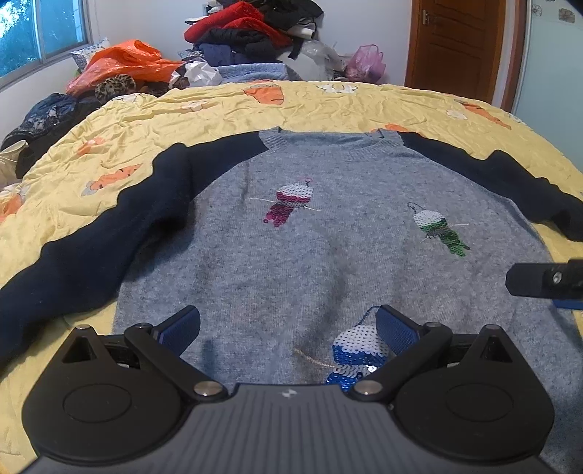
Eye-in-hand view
Input: How much distance separates the camera from the grey sweater at pixel (328,248) (mm)?
Output: 206
Input: From where the camera sits, does the yellow bedspread at pixel (218,109) lie nearer than the point at (131,338)?
Output: No
Input: Of the two, the point at (142,350) and the point at (313,106), which one is farther back?
Output: point at (313,106)
Input: Depth to the point at (184,150), please. (Unit: mm)
Output: 305
Input: hey which is further back, the point at (139,65) or the point at (58,220)
Output: point at (139,65)
